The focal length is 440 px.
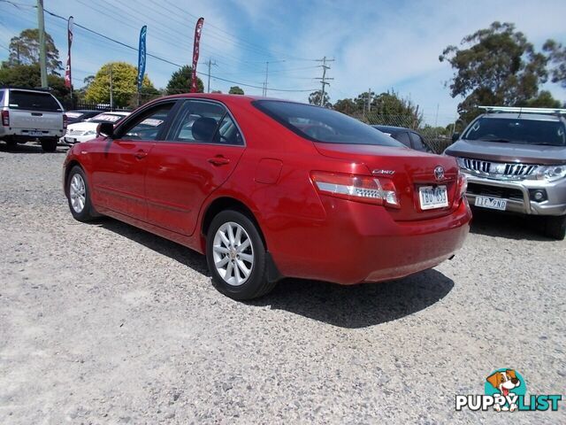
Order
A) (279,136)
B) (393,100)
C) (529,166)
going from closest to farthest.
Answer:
(279,136), (529,166), (393,100)

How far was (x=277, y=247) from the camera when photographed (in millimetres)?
2891

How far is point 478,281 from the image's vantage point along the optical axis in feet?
13.5

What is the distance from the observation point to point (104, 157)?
454 cm

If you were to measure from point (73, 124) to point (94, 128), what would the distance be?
1.02 meters

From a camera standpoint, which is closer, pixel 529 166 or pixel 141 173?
pixel 141 173

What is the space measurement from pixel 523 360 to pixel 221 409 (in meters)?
1.92

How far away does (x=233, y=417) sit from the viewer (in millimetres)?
2059

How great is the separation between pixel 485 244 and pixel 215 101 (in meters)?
3.81

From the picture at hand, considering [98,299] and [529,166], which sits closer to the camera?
[98,299]

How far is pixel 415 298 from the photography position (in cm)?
359

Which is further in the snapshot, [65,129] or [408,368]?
[65,129]

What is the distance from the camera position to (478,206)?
577 centimetres

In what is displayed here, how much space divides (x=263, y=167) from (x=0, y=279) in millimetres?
2227

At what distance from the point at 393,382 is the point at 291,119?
1955 millimetres

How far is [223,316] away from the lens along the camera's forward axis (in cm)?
303

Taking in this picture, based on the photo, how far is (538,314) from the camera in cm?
345

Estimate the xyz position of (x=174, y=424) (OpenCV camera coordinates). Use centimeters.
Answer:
(-49, 96, 198)

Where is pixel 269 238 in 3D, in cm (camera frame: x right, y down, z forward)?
(-9, 18, 292)

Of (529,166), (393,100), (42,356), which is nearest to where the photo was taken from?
(42,356)

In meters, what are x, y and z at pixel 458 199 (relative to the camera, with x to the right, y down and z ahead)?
(1.36, -0.10, 3.37)

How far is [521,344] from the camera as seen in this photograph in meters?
2.94

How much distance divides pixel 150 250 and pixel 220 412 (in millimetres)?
2529
